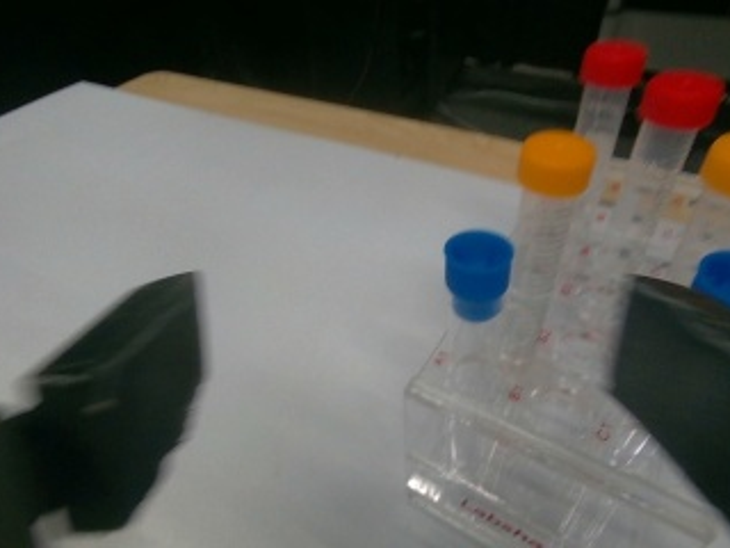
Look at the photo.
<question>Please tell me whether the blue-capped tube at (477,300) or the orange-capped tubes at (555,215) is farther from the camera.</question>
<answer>orange-capped tubes</answer>
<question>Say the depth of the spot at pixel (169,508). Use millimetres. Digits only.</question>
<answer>193</answer>
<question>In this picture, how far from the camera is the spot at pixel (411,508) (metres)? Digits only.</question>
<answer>0.189</answer>
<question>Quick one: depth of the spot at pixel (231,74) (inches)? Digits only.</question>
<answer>60.5</answer>
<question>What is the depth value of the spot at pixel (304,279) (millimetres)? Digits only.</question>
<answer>288</answer>
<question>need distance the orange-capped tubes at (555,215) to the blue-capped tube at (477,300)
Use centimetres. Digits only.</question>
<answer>4.8</answer>
